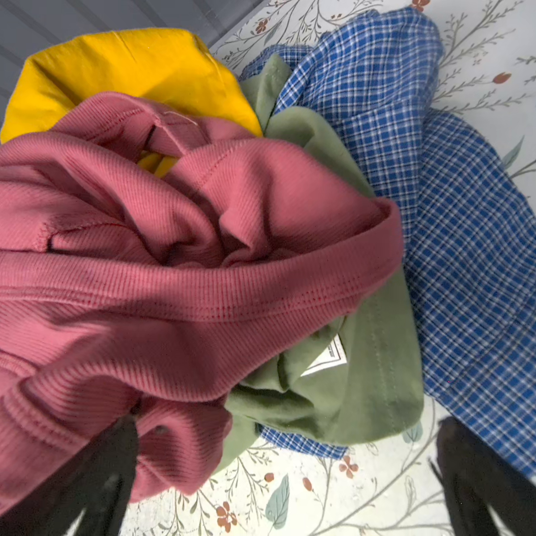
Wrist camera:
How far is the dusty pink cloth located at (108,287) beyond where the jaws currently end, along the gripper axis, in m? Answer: 0.041m
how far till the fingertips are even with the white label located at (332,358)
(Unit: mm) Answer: 78mm
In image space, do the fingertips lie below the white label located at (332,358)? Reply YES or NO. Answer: YES
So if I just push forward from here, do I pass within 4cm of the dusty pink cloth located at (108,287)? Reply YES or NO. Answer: NO
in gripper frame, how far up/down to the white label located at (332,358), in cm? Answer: Down by 4.5cm
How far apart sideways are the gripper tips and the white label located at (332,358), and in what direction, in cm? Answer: Right by 2.8cm
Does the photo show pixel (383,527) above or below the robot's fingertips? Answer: Below
